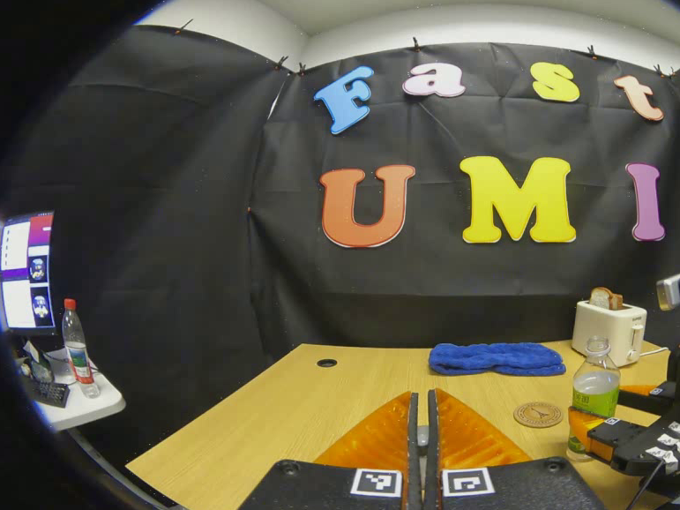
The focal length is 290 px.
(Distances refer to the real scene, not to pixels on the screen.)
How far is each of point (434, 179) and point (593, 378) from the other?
0.736m

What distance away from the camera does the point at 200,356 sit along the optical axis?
0.756m

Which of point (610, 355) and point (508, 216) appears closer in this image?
point (610, 355)

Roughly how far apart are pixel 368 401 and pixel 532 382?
0.348 meters

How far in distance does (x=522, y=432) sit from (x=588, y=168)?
32.83 inches

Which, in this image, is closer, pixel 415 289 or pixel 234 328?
pixel 415 289

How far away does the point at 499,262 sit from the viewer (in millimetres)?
665

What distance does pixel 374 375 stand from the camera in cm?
58.7

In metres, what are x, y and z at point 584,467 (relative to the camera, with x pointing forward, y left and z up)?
(0.145, -0.275, -0.305)

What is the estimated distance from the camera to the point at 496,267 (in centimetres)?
66.5

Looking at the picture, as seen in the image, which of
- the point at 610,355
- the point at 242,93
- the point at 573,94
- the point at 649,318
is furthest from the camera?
the point at 242,93

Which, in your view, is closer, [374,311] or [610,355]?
[610,355]

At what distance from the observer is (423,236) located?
766mm

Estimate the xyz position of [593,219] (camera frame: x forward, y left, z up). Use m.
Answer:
(0.550, -0.693, 0.139)

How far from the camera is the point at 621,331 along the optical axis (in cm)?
34.7

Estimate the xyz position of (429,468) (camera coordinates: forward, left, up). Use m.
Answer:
(0.063, -0.023, -0.079)

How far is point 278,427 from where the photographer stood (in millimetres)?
380

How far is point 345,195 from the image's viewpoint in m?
0.888

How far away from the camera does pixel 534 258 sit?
0.623 meters

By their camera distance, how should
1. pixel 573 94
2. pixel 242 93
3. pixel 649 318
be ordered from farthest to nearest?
pixel 242 93 → pixel 573 94 → pixel 649 318

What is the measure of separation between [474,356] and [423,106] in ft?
2.947

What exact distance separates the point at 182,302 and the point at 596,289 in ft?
3.776

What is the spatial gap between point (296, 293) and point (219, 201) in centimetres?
43.6
